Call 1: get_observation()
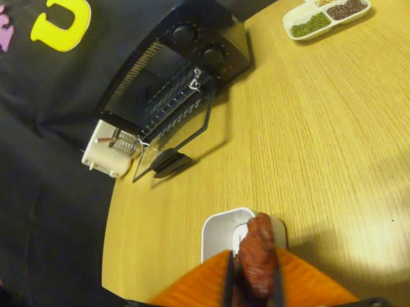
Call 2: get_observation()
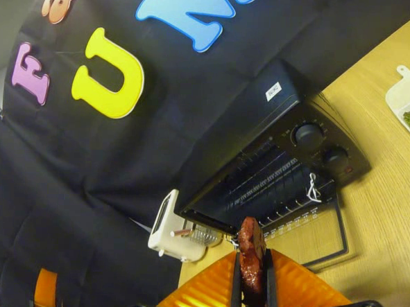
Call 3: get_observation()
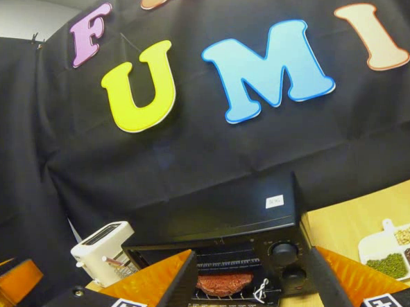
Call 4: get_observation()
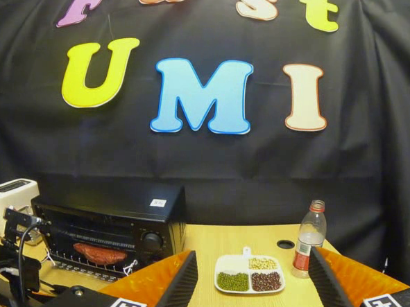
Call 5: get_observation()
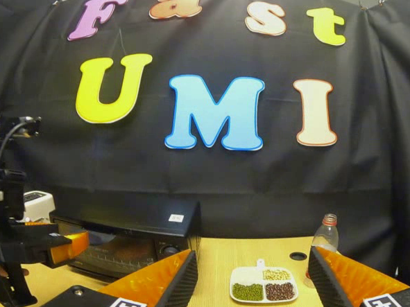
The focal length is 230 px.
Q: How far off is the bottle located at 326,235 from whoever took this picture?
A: about 366 mm
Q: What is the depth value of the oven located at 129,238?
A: about 384 mm
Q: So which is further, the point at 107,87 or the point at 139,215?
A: the point at 107,87
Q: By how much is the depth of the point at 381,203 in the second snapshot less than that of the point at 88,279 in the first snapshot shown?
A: 621 mm
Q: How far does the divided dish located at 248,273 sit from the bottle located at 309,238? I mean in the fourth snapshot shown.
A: about 161 mm
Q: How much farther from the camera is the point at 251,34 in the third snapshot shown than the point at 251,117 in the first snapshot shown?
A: 252 mm
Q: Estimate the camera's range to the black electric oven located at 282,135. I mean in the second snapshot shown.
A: about 263 mm
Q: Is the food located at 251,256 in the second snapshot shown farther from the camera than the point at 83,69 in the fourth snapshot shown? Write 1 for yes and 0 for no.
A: 0
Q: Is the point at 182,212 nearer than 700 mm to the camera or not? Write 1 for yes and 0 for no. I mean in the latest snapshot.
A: 1
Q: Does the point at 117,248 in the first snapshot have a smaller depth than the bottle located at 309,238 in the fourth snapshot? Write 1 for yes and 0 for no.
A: 0
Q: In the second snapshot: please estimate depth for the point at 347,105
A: about 397 mm
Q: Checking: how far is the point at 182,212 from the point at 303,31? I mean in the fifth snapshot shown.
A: about 864 mm
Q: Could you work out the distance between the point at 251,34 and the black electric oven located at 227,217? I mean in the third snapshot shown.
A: about 555 mm
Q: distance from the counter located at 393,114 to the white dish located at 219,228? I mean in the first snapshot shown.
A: about 204 mm
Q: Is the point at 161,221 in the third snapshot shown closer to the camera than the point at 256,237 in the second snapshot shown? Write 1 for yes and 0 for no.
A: 0
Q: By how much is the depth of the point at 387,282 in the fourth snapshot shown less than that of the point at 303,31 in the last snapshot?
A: 648 mm
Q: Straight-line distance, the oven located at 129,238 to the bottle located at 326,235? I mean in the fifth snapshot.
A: about 388 mm
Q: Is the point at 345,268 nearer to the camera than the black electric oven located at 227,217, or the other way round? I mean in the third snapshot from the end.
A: the point at 345,268
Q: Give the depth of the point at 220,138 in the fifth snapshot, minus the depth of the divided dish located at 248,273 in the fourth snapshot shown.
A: 306 mm
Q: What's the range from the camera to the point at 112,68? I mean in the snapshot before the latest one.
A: about 693 mm
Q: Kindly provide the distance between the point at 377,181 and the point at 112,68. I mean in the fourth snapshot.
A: about 1114 mm
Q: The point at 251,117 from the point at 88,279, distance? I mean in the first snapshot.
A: about 1168 mm
